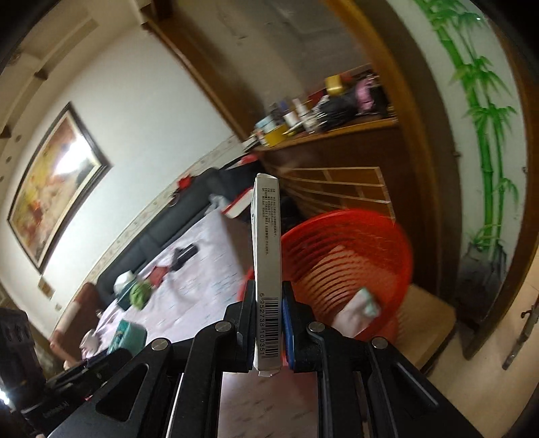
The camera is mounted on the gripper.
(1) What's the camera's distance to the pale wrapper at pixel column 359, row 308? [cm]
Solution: approximately 28.9cm
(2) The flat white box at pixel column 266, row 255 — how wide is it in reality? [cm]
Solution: approximately 1.5cm
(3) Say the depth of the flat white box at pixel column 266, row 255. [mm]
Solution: approximately 112mm
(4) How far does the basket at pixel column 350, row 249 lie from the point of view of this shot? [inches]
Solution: approximately 11.8in
